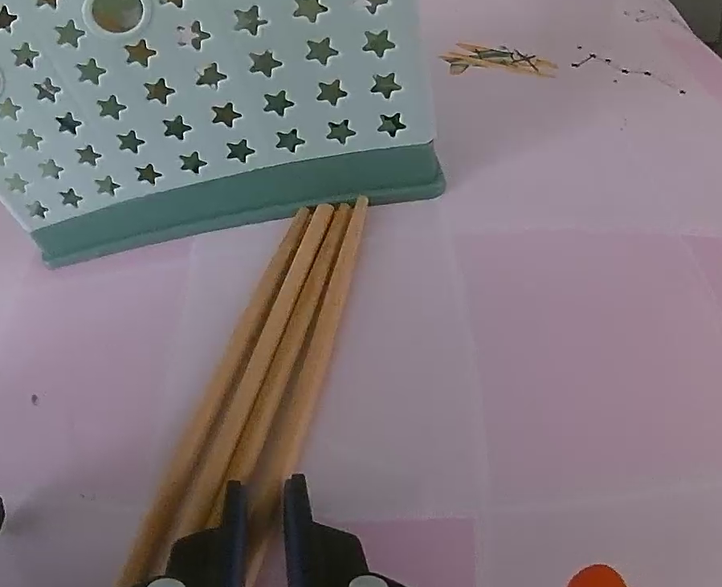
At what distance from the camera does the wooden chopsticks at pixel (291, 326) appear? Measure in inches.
The wooden chopsticks at pixel (291, 326) sits about 6.3in away.
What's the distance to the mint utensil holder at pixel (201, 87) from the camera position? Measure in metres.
The depth is 0.152m.
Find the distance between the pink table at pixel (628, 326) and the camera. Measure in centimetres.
I'd estimate 15.0cm.
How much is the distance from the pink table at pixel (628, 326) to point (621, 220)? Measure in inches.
My estimate is 2.1in.
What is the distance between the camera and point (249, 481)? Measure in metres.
The camera is 0.128m from point (249, 481).
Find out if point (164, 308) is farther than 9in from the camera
No.
